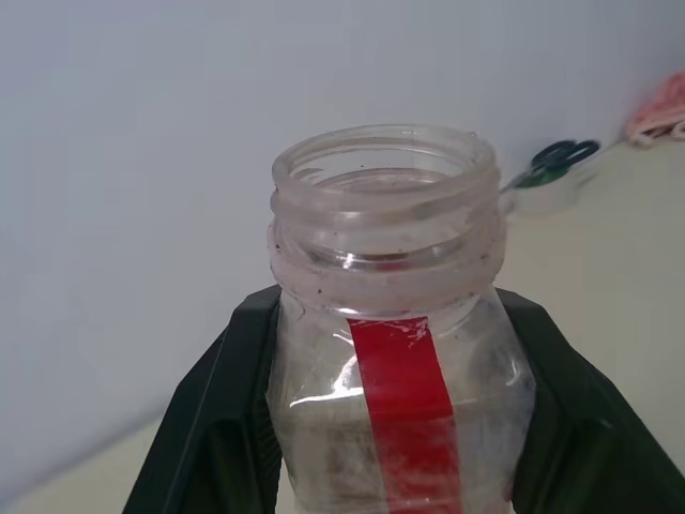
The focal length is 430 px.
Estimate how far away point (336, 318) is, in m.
0.068
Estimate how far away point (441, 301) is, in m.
0.066
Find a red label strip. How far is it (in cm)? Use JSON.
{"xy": [402, 356], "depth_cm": 6.4}
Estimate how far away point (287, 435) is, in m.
0.066
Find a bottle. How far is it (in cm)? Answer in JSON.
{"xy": [365, 417], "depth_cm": 6.2}
